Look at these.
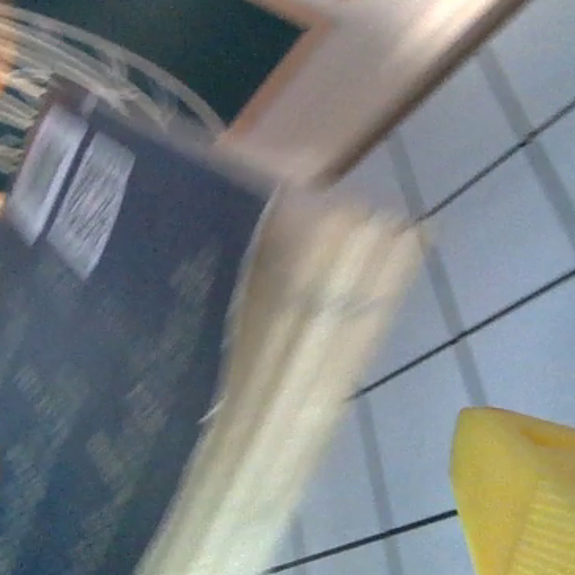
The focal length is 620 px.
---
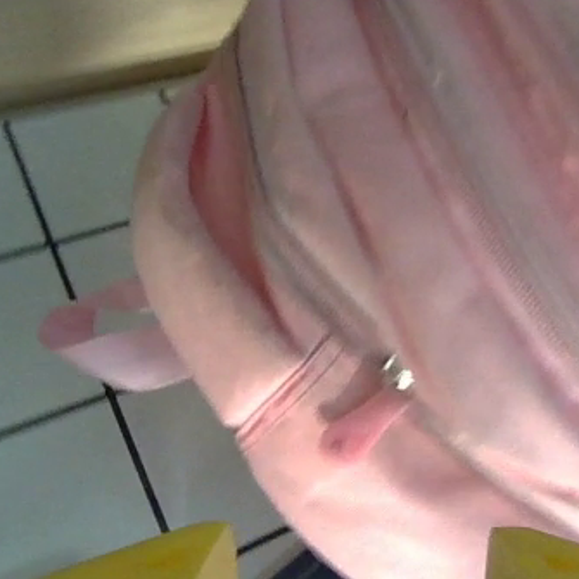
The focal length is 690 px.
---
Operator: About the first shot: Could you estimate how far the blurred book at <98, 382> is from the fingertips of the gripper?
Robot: 3.3 cm
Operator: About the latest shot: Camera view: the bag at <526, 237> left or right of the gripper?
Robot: Right
